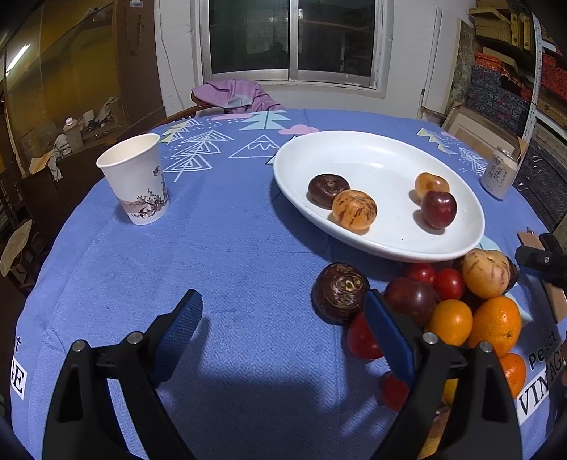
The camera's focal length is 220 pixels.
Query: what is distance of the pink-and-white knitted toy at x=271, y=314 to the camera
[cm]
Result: not found
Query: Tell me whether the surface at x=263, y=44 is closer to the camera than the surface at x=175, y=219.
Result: no
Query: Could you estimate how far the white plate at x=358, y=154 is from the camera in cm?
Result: 30.3 cm
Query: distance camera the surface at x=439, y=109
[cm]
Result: 110.9 cm
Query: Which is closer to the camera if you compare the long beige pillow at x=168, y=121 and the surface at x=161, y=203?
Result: long beige pillow not found
